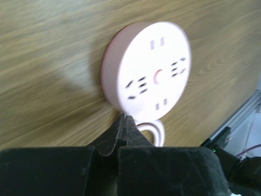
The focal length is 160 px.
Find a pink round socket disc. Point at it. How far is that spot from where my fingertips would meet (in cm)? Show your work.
Where the fingertips would meet: pixel (125, 117), depth ≈ 14.9 cm
Pink round socket disc: pixel (146, 68), depth ≈ 14.4 cm
Forward = object depth − fingertip depth = 14.4 − 14.9 = -0.5 cm
Right of the fingertips ≈ 2.0 cm
Down from the fingertips ≈ -4.5 cm
Straight-line distance = √(forward² + right² + down²) = √((-0.5)² + 2.0² + (-4.5)²) = 4.9 cm
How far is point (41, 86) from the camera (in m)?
0.123
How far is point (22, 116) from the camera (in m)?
0.122
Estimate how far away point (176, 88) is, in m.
0.182
